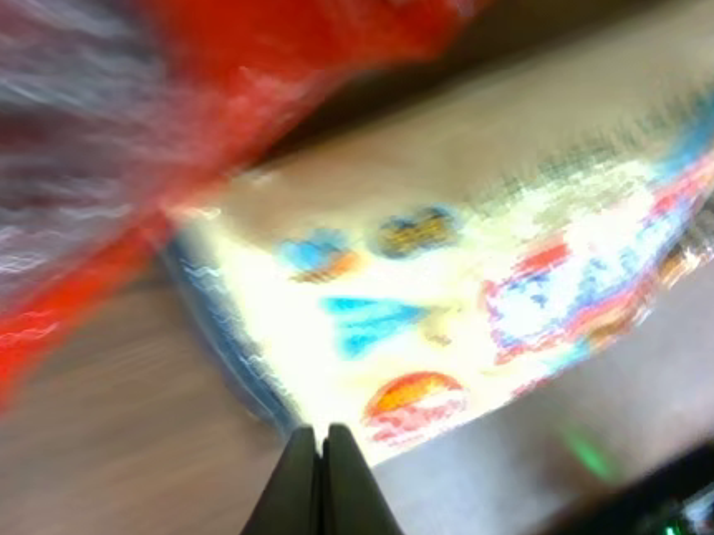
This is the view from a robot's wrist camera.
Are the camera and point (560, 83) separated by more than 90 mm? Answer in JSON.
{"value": true}
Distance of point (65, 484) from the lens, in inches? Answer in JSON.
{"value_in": 6.7}
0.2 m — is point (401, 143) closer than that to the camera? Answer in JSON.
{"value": true}
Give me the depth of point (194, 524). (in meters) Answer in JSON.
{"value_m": 0.209}
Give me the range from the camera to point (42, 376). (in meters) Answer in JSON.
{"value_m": 0.146}
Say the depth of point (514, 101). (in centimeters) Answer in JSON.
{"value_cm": 13.9}
